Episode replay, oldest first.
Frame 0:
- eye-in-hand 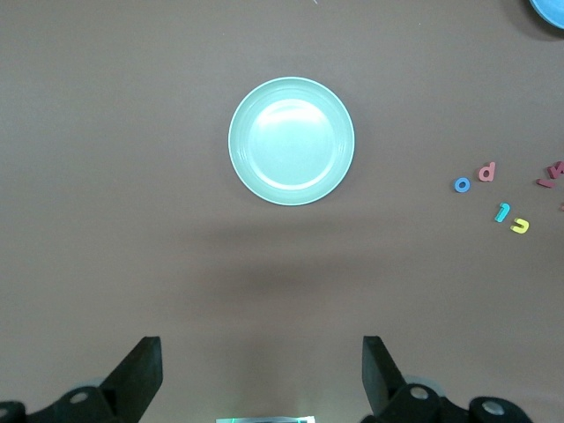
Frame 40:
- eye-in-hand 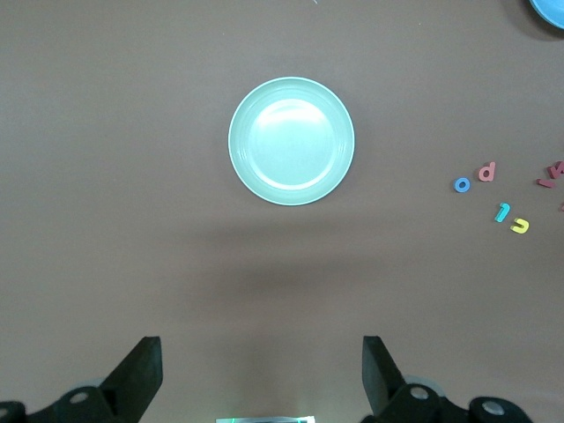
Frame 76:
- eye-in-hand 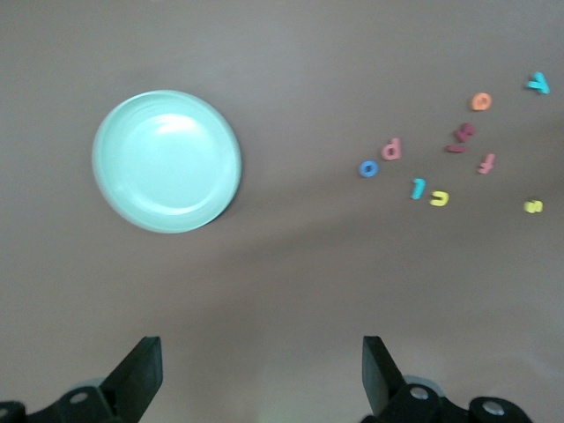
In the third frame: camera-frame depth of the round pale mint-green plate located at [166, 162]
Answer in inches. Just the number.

19.6

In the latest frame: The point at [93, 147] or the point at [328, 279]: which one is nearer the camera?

point at [93, 147]

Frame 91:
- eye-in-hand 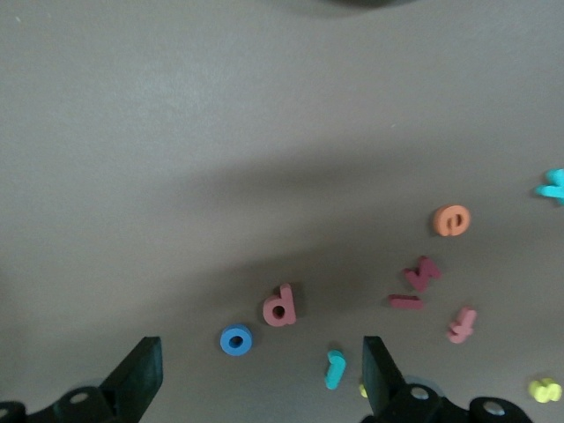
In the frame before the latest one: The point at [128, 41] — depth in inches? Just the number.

18.2

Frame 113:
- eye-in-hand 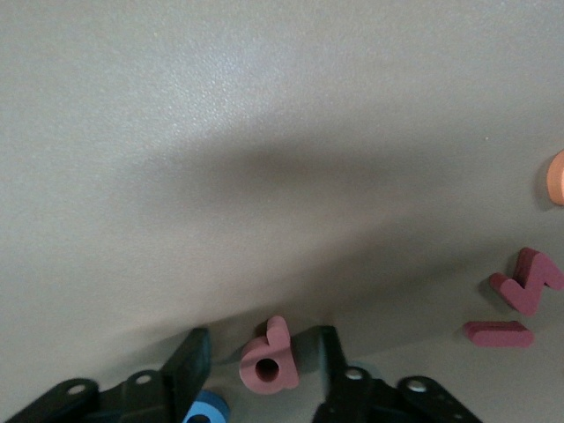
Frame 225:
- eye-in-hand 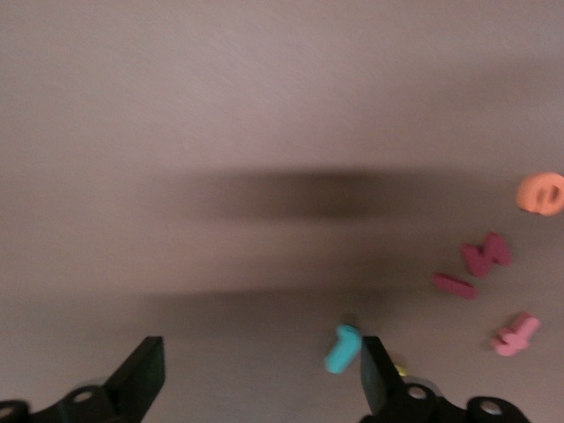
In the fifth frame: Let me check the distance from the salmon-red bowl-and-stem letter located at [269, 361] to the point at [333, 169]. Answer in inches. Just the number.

3.7

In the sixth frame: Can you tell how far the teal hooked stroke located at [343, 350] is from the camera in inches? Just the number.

9.0

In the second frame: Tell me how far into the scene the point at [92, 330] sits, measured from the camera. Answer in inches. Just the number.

24.8

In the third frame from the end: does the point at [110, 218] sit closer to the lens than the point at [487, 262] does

yes

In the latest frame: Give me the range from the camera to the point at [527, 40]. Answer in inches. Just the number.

7.4

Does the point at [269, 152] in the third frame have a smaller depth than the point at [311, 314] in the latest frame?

no

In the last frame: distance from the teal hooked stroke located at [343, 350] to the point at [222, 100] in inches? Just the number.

7.0

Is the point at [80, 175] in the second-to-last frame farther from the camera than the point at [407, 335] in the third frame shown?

no

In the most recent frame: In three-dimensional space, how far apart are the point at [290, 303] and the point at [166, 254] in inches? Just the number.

3.4

